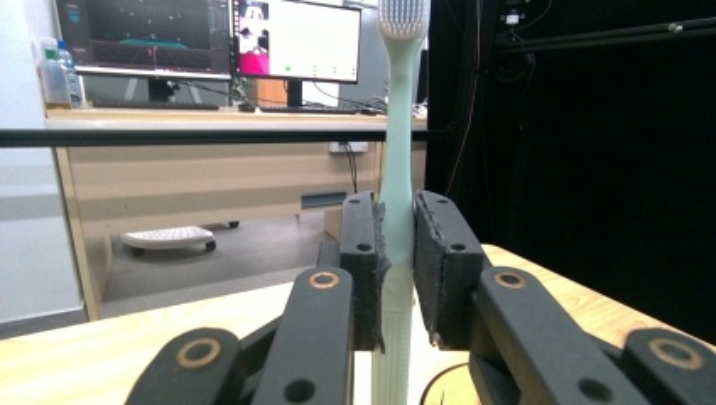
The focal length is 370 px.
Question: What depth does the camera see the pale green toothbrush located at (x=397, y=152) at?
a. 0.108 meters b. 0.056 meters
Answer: a

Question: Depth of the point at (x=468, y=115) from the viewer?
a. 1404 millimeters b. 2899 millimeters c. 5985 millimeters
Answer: a

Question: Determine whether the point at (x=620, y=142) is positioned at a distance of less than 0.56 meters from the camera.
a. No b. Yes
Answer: a

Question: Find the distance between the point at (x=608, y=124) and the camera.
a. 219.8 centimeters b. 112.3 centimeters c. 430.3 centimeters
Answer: b

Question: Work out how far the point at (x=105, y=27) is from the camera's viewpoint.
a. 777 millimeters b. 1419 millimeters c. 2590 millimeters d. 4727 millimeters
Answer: b

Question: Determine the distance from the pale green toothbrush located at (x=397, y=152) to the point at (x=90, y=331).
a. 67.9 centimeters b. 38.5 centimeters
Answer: b

